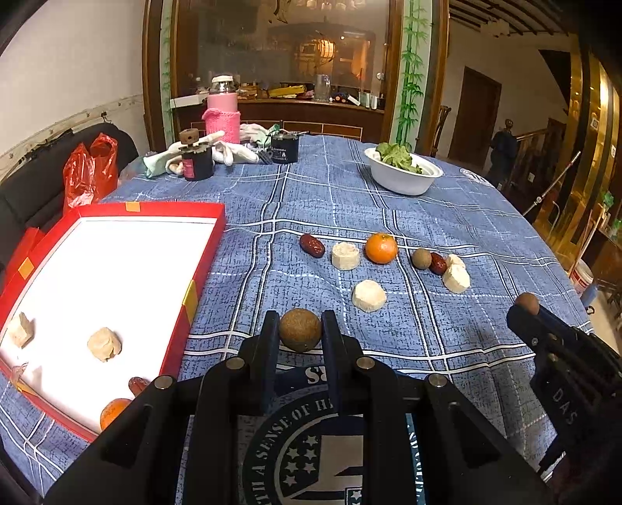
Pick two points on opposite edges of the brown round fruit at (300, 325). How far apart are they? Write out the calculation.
Real size ≈ 2.2 cm
Edge pixels: (300, 307), (300, 353)
Size in the image = 353 - 307 = 46 px
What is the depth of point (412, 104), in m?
1.041
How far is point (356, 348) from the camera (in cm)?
8.6
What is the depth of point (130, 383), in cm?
11.1
